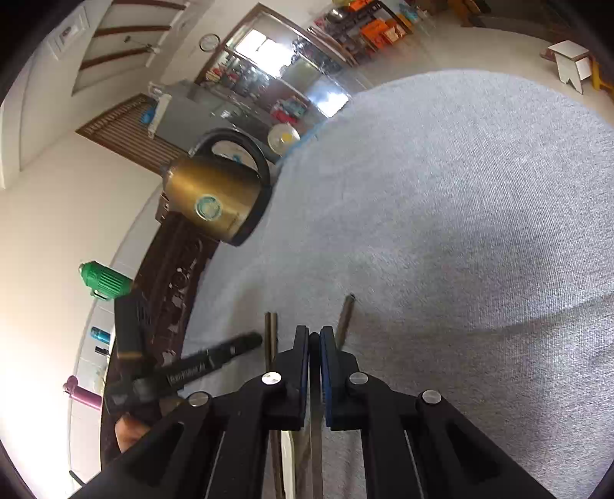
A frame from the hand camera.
Can you tell how far the surface at (x=207, y=186) is from the camera, in centimetres?
Answer: About 37.5 cm.
Measure the surface at (x=207, y=186) to the surface at (x=321, y=347), straight line. (Unit: centimetres)
Answer: Straight line: 37.7 cm.
For the surface at (x=321, y=347) and the surface at (x=129, y=388), which is farther from the camera?
Answer: I'd go with the surface at (x=129, y=388).
